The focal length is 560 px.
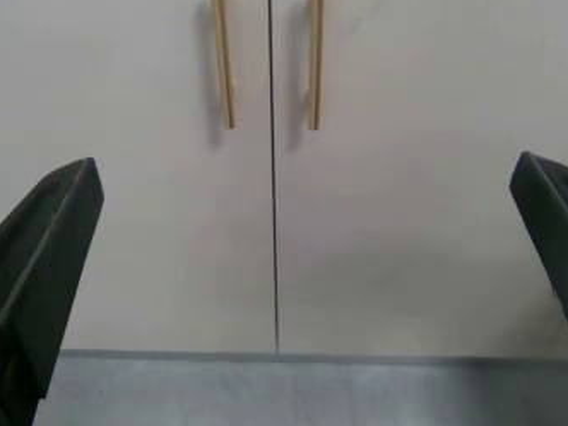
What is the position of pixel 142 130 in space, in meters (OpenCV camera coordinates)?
(-0.141, -0.082, 0.549)

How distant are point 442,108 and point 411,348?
1.388 ft

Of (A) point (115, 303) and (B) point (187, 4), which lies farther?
(A) point (115, 303)

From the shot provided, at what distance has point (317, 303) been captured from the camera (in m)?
0.755

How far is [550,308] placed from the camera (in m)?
0.757

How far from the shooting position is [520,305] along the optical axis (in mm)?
752

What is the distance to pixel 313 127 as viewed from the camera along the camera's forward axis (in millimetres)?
515

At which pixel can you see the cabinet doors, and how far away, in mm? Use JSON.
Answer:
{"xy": [271, 141], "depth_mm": 559}

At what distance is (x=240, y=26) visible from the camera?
47.1 centimetres

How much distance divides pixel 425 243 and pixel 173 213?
0.296 metres

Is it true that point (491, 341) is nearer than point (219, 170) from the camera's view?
No

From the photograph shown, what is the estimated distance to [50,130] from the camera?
54.9cm

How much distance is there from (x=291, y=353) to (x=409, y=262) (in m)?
0.256

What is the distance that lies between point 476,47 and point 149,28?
0.282m

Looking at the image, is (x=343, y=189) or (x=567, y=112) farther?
(x=343, y=189)

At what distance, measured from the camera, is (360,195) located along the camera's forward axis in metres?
0.612

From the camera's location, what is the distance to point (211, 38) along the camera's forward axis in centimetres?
47.8

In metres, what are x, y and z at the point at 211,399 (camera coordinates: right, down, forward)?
(-0.118, 0.297, 0.895)
